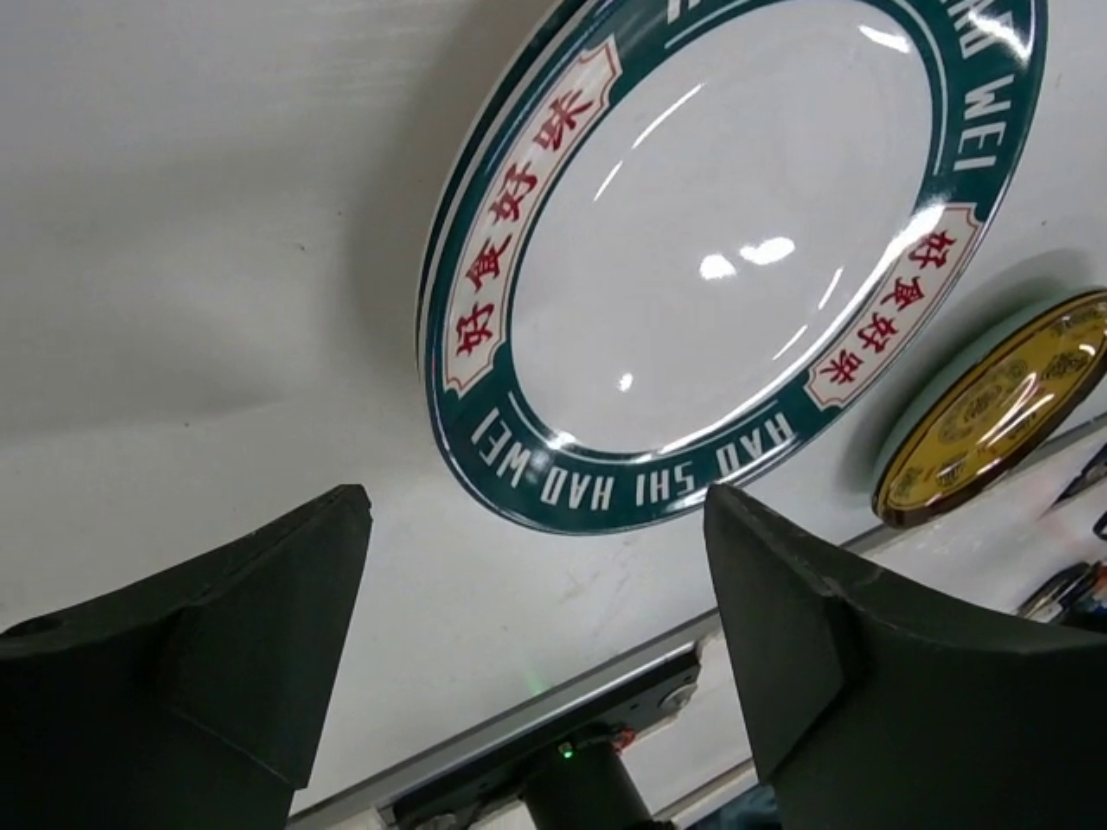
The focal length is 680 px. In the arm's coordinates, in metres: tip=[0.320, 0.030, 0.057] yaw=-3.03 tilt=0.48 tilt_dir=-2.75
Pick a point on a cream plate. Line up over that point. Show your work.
Cream plate: pixel (713, 203)
Spot straight below the gripper: (485, 423)
Gap right in the image ≈ 0.070 m
Gap up in the image ≈ 0.037 m
Image right, in the arm's axes = (cos(yaw), sin(yaw)) = (cos(-3.03), sin(-3.03)) = (-0.994, -0.111)
Image up, in the arm's axes = (-sin(yaw), cos(yaw)) = (0.111, -0.994)
Move = gap right × image right + gap up × image up = 0.070 × (-0.994, -0.111) + 0.037 × (0.111, -0.994) = (-0.065, -0.045) m
Goal = tip + move = (0.320, 0.030) + (-0.065, -0.045) = (0.255, -0.015) m
Distance to move = √((-0.065)² + (-0.045)²) = 0.079 m
Already lined up (within 0.02 m)? 0.079 ≥ 0.02, so no
